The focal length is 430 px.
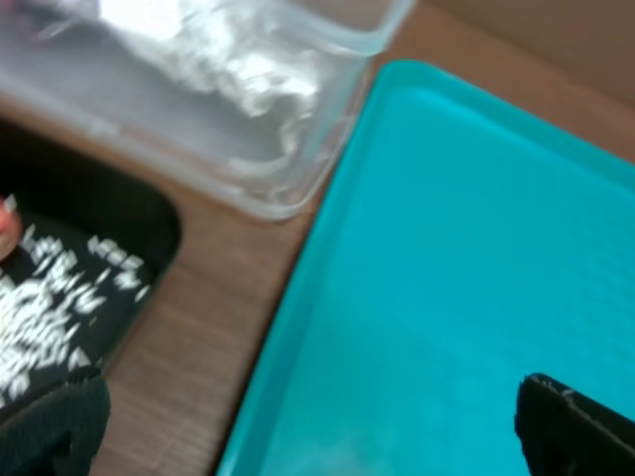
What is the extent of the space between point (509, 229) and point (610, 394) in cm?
11.1

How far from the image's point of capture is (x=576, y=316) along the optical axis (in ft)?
0.85

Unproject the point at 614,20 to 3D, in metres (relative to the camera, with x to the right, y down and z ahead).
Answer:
(0.318, -0.234, 0.458)

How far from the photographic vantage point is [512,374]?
21.8 centimetres

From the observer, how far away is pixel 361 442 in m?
0.17

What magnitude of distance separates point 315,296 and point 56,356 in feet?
0.36

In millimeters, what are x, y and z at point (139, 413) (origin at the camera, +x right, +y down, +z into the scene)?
(-66, 65, 158)

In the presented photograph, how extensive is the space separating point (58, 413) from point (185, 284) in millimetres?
118

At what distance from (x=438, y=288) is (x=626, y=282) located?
0.515ft

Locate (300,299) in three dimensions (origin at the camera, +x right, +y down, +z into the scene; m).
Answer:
(-0.008, 0.029, 0.200)

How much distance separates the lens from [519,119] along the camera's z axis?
364 millimetres

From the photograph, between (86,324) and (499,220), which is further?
(499,220)

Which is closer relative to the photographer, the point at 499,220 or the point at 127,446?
the point at 127,446

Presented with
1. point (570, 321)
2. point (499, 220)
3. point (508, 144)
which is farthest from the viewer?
point (508, 144)

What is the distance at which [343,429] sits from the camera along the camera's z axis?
0.18 meters

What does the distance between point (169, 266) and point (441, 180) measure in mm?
192

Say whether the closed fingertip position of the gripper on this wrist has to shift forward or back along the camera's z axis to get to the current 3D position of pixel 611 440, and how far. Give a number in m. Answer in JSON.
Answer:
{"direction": "back", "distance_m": 0.028}

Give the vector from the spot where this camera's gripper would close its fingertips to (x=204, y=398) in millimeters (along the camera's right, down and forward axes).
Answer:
(-43, 29, 72)

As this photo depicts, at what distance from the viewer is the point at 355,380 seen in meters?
0.19

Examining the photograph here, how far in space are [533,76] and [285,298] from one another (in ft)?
1.39

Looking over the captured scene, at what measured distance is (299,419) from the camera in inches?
6.81

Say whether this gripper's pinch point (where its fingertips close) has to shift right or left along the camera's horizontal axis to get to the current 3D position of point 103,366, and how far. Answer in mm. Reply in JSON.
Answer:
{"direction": "left", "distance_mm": 78}

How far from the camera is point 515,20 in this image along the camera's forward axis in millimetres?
486

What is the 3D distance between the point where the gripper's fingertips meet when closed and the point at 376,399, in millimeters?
104

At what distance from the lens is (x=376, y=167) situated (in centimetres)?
28.3

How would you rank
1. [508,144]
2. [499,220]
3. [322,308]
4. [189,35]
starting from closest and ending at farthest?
[322,308]
[189,35]
[499,220]
[508,144]
